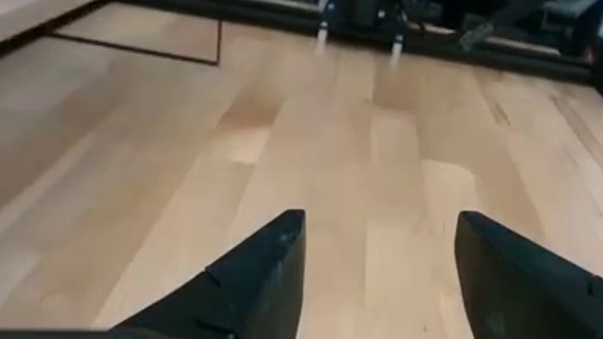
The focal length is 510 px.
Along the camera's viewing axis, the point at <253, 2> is 0.75 metres out.
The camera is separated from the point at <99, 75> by 0.51 metres.
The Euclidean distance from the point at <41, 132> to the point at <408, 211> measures 0.30 metres.
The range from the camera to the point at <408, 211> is 0.38 metres.
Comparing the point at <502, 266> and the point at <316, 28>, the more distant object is the point at <316, 28>.
